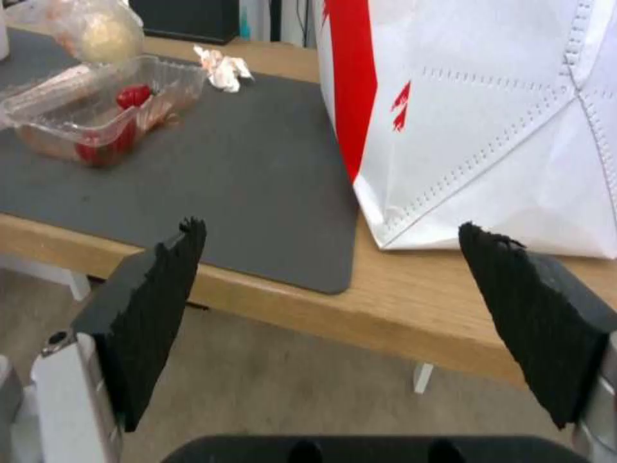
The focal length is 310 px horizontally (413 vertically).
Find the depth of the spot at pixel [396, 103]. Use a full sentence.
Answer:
By my estimate, the spot at pixel [396, 103] is 20.3 centimetres from the camera.
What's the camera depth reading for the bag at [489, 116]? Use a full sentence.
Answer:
Looking through the camera, the bag at [489, 116] is about 19.7 centimetres away.
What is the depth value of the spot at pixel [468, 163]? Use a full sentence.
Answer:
Relative to the camera, the spot at pixel [468, 163] sits at a depth of 20.9 centimetres.
